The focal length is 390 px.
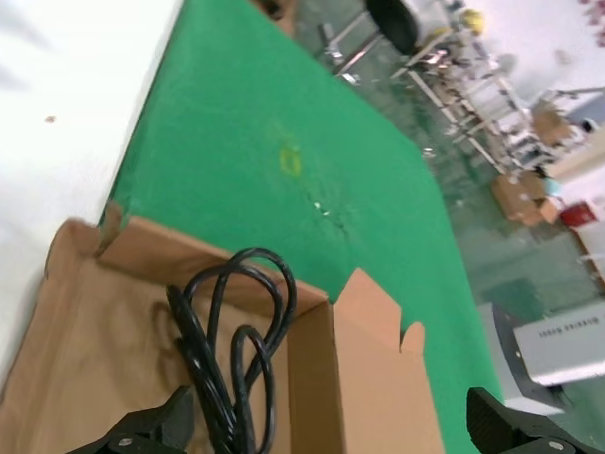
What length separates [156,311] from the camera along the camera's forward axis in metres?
0.272

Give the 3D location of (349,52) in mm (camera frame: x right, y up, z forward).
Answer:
(404, 1498, 3379)

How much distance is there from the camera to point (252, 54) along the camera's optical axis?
0.550 m

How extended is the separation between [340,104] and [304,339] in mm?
469

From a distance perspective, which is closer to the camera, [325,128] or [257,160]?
[257,160]

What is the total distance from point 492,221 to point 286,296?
169.89 inches

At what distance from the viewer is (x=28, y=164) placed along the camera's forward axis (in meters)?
0.267

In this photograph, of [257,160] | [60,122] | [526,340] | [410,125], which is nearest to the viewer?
[60,122]

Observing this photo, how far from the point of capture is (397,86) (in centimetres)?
414.5

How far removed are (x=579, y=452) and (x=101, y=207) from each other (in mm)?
300

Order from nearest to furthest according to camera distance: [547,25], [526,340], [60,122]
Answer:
[60,122]
[526,340]
[547,25]

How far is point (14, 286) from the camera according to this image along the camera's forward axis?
227mm

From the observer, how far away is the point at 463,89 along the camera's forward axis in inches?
174.77

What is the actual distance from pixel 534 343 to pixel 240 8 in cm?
220.9

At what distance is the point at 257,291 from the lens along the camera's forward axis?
309 millimetres

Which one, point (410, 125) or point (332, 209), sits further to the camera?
point (410, 125)

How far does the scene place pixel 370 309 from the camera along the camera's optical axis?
388 mm

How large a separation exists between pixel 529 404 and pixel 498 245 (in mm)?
2165

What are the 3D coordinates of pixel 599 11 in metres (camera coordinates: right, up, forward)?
(3.166, 2.297, 4.191)

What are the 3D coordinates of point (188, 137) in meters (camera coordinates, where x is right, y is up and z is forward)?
(-0.110, 0.087, 0.381)

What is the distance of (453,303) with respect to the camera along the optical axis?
0.624 m

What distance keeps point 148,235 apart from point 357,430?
21.0 centimetres

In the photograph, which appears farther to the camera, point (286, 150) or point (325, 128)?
point (325, 128)
